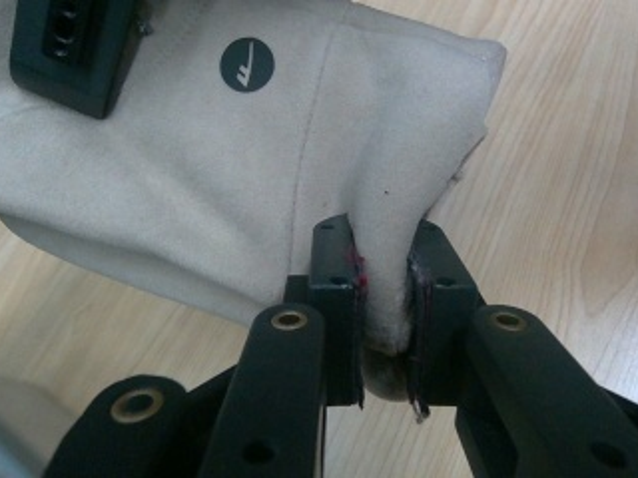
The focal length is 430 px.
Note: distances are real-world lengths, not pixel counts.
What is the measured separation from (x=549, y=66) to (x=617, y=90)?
0.04 m

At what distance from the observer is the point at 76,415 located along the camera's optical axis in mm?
263

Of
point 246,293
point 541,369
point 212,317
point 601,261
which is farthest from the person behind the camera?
point 212,317

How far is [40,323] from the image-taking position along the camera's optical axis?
0.30 m

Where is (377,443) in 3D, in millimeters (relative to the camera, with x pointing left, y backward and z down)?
(-28, -202, 97)

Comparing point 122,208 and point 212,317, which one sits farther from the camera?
point 212,317

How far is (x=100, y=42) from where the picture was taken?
0.430ft

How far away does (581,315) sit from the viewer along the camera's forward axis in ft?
0.65

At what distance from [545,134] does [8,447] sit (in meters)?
0.30

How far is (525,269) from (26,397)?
0.28 metres

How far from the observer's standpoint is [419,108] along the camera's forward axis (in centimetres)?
10.0

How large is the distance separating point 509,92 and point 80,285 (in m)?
0.32

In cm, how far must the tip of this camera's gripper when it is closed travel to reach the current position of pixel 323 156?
3.4

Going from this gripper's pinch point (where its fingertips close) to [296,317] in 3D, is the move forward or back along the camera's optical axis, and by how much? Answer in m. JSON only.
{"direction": "back", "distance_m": 0.038}

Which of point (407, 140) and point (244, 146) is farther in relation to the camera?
point (244, 146)

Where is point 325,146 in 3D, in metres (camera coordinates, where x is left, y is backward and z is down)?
(-0.002, -0.123, -0.026)

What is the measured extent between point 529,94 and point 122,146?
0.760ft

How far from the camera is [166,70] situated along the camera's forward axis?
0.468 feet

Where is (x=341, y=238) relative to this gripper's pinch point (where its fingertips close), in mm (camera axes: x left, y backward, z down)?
(9, 15, -7)

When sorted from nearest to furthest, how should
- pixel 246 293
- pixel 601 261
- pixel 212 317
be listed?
pixel 246 293 → pixel 601 261 → pixel 212 317

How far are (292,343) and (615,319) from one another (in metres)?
0.19

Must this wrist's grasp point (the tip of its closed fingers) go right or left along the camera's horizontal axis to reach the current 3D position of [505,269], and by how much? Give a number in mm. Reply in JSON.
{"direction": "right", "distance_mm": 82}

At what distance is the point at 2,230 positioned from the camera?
36.5 cm

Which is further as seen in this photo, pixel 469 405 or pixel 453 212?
pixel 453 212

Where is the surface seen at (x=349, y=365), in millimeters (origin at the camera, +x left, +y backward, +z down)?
(-6, -79, 23)

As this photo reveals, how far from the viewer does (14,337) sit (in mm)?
307

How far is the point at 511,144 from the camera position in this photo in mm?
247
